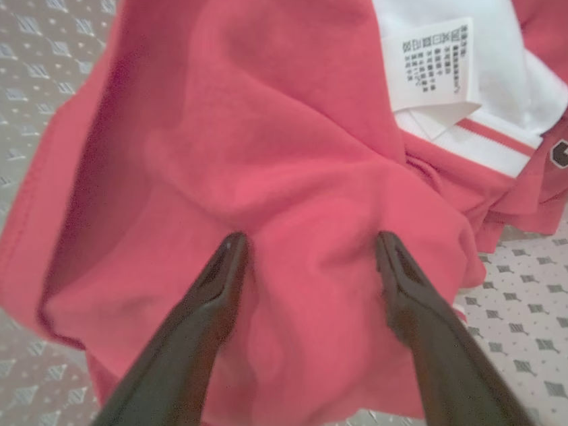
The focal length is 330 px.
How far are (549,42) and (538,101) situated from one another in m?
0.022

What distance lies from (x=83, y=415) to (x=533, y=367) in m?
0.175

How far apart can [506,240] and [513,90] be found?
10.0 cm

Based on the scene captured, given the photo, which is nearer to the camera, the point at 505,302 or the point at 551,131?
the point at 551,131

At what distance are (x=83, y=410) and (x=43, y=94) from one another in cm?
12.5

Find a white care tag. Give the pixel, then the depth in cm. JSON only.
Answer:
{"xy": [435, 65], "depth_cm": 10.0}

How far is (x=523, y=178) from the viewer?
0.421 feet

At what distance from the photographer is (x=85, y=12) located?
0.118 meters

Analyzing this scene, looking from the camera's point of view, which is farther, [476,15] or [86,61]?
[86,61]

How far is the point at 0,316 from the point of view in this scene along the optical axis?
0.138 m

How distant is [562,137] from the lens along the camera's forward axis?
120 millimetres

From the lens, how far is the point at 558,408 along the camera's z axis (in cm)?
9.7

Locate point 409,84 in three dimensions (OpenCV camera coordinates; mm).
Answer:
(43, -44, 107)

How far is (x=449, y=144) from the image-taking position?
115 millimetres

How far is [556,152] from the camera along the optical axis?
0.412 ft

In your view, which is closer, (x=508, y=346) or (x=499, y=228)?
(x=508, y=346)

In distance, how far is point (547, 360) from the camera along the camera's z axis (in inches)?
4.38

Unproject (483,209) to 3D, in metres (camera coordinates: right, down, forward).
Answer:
(0.082, -0.001, 0.128)
